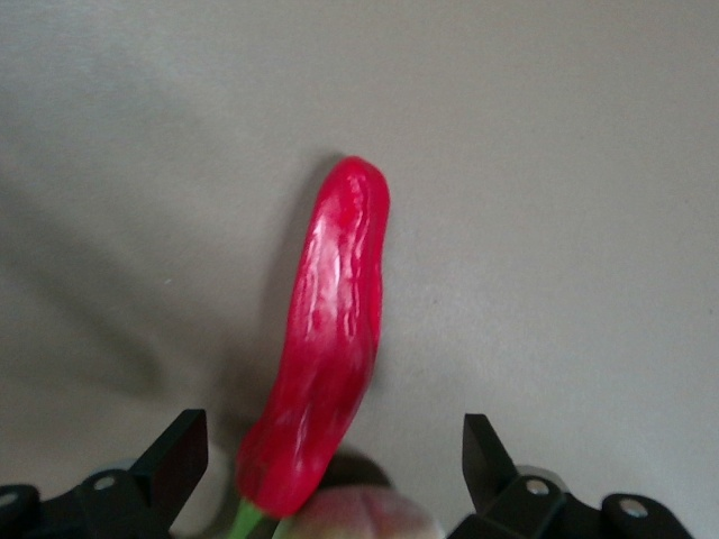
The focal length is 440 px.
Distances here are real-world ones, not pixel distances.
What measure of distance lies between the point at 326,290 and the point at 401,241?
4.9 cm

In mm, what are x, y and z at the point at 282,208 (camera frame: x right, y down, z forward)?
(-31, -26, 169)

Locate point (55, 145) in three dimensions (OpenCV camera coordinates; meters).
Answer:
(-0.105, -0.044, 0.148)

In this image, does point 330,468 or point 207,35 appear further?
point 330,468

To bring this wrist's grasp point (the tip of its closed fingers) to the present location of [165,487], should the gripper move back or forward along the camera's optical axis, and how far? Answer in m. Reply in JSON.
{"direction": "back", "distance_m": 0.044}

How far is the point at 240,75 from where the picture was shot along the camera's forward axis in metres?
0.159

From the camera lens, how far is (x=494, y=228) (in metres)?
0.192

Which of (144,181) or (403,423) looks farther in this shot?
(403,423)

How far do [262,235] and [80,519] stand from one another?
10.3 cm

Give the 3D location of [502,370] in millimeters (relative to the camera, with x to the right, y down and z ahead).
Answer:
(65, 45, 202)

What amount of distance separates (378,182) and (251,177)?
0.049 metres

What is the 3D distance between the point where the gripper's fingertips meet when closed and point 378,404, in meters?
0.030

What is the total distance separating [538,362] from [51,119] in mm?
220

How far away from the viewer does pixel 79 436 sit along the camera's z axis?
16.0 cm

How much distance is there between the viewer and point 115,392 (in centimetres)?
16.2

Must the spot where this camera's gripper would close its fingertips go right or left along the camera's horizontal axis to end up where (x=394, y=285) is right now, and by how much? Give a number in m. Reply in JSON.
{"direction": "right", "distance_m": 0.024}

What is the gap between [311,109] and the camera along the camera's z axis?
0.547 ft

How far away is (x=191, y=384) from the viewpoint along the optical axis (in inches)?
6.62

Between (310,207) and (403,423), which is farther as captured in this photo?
(403,423)

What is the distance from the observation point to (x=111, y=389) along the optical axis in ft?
0.529

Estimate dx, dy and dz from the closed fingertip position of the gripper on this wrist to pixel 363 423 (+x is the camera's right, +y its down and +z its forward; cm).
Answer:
(1.0, 0.2, 2.4)

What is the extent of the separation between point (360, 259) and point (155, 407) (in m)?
0.098

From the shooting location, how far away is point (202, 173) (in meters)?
0.160

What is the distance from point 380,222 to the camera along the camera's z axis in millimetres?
154

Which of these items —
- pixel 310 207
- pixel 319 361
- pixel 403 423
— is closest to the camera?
pixel 319 361

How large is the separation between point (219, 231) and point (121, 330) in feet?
0.167

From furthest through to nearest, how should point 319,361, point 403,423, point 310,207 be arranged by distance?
1. point 403,423
2. point 310,207
3. point 319,361
